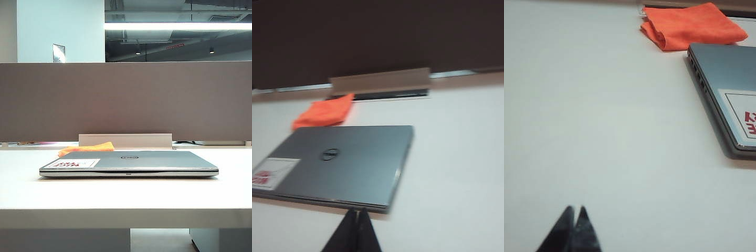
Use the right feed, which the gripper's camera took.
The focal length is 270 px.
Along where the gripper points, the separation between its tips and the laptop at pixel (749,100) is 9.0 inches.
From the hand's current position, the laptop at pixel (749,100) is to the right.
